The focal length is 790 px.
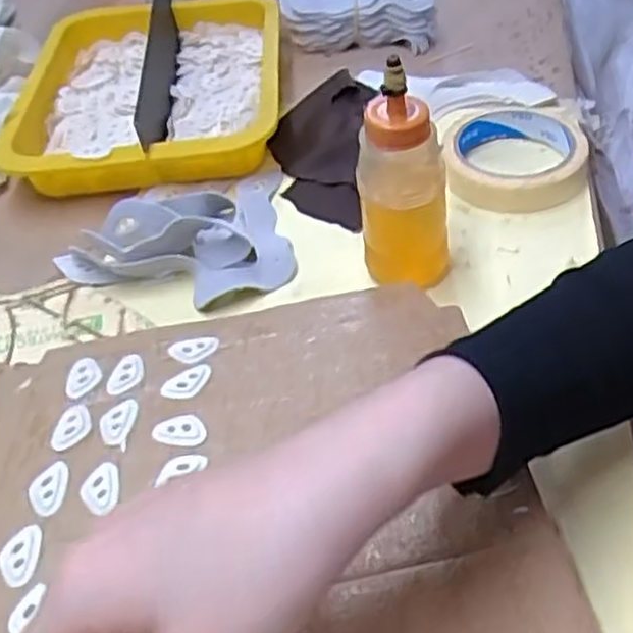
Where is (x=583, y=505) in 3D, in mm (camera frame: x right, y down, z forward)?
(124, 87, 369)

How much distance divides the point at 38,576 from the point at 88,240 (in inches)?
9.12

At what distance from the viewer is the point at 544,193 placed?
503mm

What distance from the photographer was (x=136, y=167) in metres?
0.537

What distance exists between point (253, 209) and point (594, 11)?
1.858ft

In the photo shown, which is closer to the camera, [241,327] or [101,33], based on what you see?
[241,327]

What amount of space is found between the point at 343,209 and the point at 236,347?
5.96 inches

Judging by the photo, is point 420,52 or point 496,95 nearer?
point 496,95

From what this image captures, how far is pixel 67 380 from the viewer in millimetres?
414

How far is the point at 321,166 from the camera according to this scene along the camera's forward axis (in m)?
0.556

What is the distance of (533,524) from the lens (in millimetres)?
336

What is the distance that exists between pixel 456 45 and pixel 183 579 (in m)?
0.558

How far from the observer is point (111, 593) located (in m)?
0.243

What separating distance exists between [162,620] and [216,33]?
55.8cm

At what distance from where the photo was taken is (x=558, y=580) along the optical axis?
317 millimetres

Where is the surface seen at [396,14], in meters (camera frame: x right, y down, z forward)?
(0.068, -0.262, 0.665)

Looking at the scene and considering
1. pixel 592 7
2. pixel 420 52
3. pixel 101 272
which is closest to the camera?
pixel 101 272

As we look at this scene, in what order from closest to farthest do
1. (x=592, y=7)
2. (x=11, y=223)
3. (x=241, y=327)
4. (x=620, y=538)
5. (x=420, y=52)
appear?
(x=620, y=538) < (x=241, y=327) < (x=11, y=223) < (x=420, y=52) < (x=592, y=7)

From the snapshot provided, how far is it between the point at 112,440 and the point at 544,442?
19.8cm

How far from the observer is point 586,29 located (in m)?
0.871

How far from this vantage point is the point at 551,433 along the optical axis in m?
0.322

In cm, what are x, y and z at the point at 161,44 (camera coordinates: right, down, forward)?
(-14.1, -24.7, 71.3)

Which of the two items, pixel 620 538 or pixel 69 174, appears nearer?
pixel 620 538
